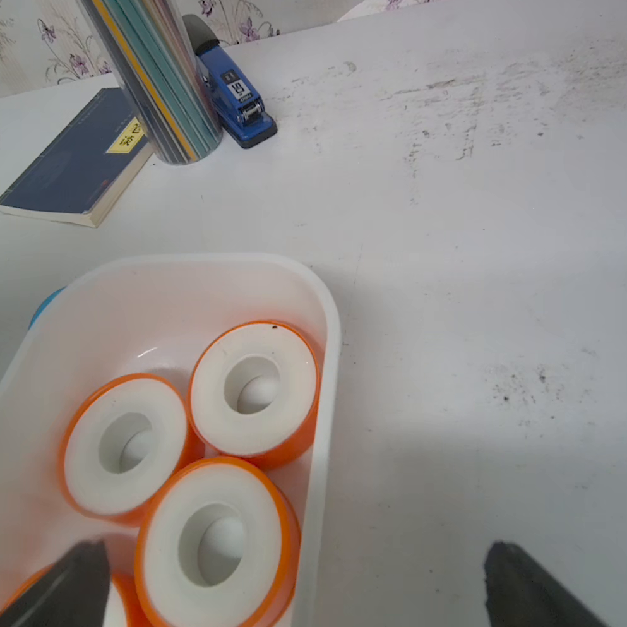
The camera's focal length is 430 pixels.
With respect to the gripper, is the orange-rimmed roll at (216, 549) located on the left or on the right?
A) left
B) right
A
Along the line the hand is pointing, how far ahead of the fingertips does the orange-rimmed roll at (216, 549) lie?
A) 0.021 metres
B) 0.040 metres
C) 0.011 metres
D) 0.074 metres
D
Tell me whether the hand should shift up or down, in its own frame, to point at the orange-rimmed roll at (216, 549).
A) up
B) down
B
